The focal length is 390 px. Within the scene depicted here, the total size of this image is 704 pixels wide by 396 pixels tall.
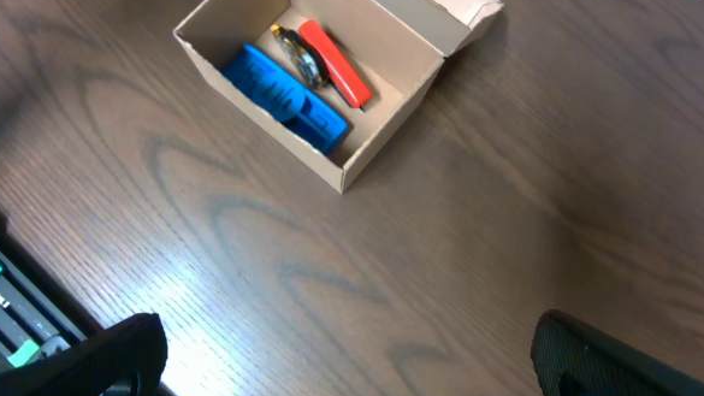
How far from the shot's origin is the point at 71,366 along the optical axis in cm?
6.7

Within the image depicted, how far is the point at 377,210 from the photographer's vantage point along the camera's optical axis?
1.341 feet

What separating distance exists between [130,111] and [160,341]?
1.287 feet

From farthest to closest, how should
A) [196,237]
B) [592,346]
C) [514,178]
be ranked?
1. [514,178]
2. [196,237]
3. [592,346]

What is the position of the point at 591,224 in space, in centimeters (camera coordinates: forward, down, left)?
(41.9, 2.8, -25.6)

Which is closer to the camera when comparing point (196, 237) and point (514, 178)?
point (196, 237)

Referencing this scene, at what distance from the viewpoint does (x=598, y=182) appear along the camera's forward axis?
0.427 meters

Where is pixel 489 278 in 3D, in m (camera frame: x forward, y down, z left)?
(0.403, 0.083, -0.141)

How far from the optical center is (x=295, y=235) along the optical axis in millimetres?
400

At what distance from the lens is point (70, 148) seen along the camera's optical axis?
0.402 metres

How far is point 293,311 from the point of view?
1.270 ft

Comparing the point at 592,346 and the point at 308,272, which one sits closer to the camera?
the point at 592,346

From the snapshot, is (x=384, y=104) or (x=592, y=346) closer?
(x=592, y=346)

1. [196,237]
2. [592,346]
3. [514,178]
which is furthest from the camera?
[514,178]

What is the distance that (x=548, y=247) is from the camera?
0.412 metres

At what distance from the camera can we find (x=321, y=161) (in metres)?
0.329

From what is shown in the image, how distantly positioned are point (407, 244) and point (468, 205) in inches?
3.09

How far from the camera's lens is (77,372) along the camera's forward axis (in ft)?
0.221

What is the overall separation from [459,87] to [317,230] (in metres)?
0.224

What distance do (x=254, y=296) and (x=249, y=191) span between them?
10.6cm

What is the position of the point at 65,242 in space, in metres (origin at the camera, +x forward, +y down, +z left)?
(0.386, 0.045, 0.289)

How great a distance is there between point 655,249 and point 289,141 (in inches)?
15.75

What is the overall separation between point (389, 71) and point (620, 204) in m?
0.288
